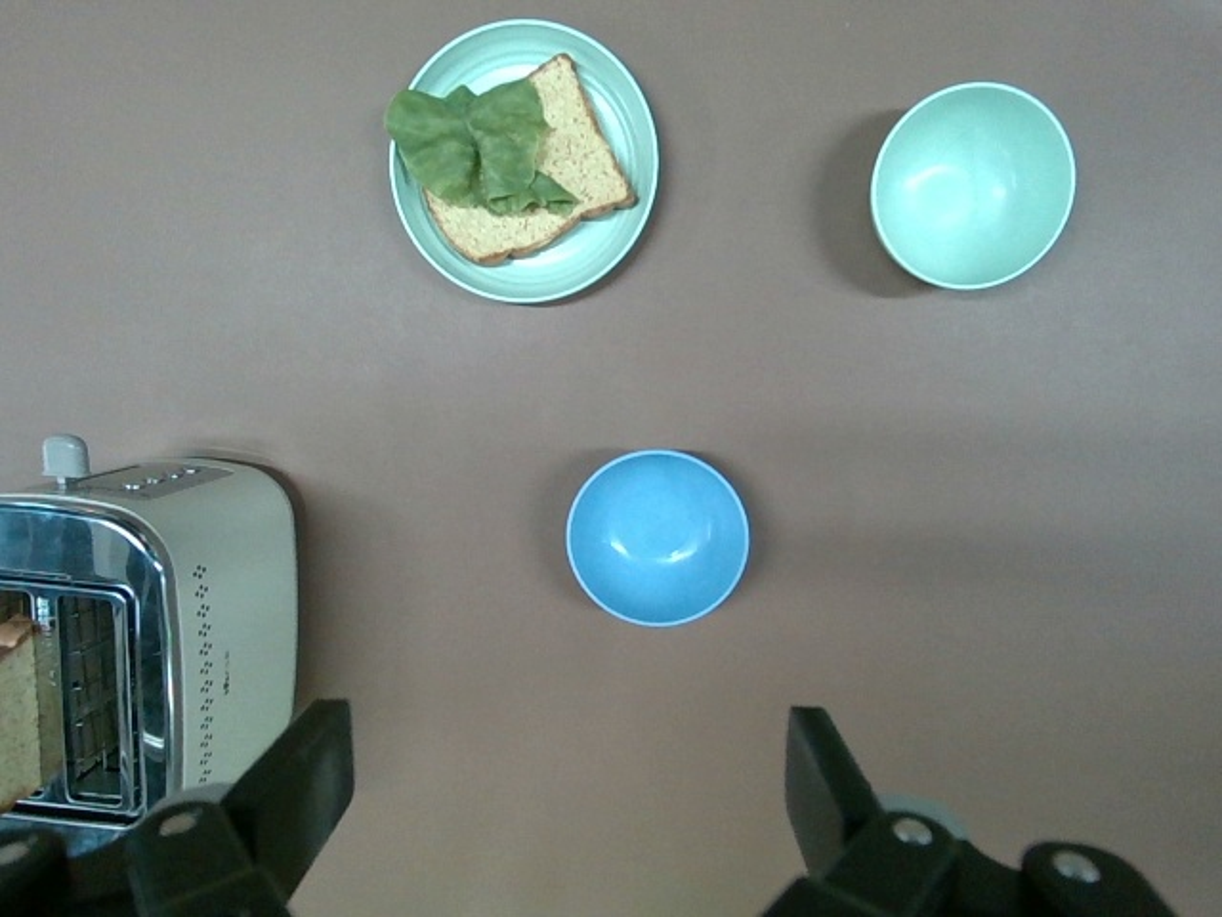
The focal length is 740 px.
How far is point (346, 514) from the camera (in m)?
0.619
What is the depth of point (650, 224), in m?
0.568
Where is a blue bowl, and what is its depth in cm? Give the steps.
Position in the image: (659, 539)
Edges: (568, 538), (747, 538)
Size in pixels = 747 - 568 = 179 px
Real size: about 13.7 cm
Distance from the camera = focal length * real size / size in pixels = 740 * 13.7 / 179 = 56.6 cm
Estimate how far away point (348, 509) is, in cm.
61.8
